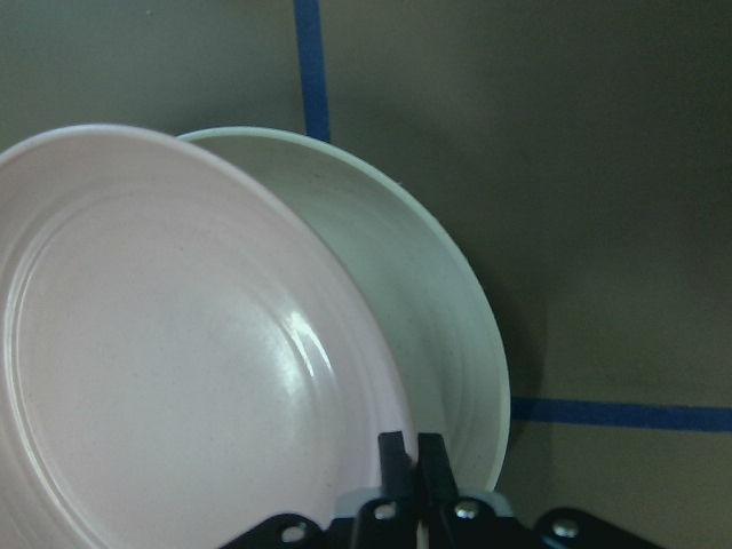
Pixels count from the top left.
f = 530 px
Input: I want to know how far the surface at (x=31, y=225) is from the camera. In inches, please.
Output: 7.4 in
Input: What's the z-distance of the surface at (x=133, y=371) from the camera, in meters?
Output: 0.194 m
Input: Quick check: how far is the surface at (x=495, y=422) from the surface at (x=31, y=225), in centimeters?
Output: 17.7 cm
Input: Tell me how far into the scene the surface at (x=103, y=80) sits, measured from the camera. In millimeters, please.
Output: 231 mm
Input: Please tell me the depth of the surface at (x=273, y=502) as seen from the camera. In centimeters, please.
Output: 18.6 cm
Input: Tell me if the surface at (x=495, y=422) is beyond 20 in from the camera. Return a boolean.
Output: false
